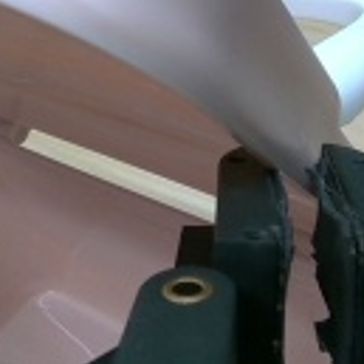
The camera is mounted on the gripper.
What depth does the camera see the point at x=116, y=35 at? A rough figure will do. -> 77 millimetres.
What depth does the camera see the point at x=153, y=308 at? A rough figure will do. -> 69 millimetres.
What depth does the camera see the point at x=15, y=187 at? A rough figure will do. -> 301 millimetres.
What depth does the camera see the point at x=40, y=241 at? A rough figure will do. -> 335 millimetres.
What depth does the camera see the point at x=9, y=348 at? A rough figure will do. -> 353 millimetres.
